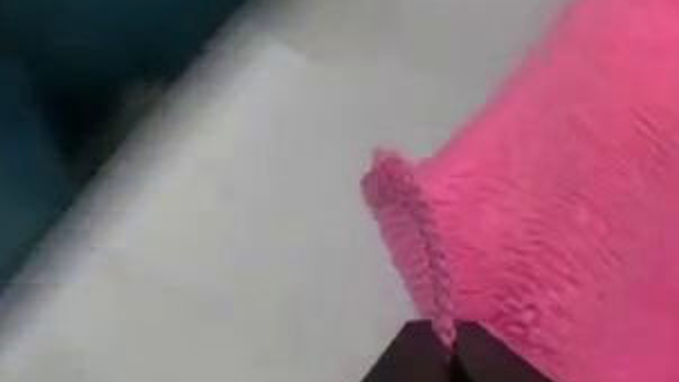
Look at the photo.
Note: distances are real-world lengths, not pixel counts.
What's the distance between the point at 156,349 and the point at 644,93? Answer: 15.8 centimeters
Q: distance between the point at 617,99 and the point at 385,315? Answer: 9.1 centimeters
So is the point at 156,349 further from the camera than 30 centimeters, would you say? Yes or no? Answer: no
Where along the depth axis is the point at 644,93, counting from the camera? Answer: 20.6 centimeters
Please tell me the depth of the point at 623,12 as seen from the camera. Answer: 22.2 centimeters
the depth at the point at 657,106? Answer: 20.3 centimeters
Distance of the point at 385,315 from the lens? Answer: 19.7 centimeters
